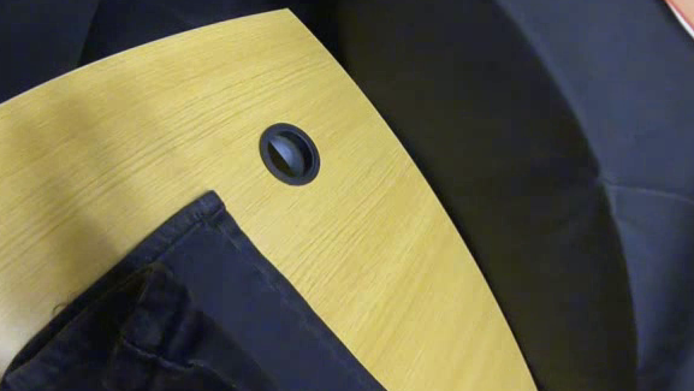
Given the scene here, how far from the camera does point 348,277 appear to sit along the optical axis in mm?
299

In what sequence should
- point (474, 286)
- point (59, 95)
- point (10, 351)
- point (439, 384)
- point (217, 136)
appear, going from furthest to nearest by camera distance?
point (474, 286) > point (439, 384) > point (217, 136) > point (59, 95) > point (10, 351)

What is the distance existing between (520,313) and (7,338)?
1.802 ft

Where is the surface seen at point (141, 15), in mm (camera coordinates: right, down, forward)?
(-257, -288, 411)

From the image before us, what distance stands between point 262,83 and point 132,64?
11.4cm

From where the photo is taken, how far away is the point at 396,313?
0.325 meters

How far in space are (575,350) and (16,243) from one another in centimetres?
64.1

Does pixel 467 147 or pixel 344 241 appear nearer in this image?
pixel 344 241

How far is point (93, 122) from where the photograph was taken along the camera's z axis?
0.196 metres

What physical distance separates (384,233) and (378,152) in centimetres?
9.8

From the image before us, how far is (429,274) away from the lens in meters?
0.380

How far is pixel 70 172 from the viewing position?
0.175 m

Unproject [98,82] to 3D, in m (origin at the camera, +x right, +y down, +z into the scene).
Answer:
(-0.157, -0.092, 0.205)

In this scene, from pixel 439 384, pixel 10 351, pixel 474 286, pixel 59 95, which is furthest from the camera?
pixel 474 286

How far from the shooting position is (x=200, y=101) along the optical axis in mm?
260

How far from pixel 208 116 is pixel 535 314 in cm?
48.3

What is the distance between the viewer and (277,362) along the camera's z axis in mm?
216

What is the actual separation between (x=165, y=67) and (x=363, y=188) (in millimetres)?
207

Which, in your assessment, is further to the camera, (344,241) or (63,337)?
(344,241)

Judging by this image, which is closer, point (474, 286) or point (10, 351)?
point (10, 351)

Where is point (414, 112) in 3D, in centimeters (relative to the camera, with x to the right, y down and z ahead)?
(7.4, -10.3, 40.5)

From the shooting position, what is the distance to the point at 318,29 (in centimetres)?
39.3

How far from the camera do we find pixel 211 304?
0.201 metres
